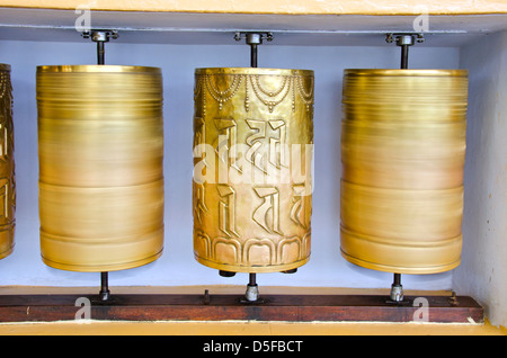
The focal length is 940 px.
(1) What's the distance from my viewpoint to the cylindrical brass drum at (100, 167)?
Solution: 1.86 m
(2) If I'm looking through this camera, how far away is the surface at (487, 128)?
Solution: 2.01 m
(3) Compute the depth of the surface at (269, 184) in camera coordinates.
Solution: 1.89 m
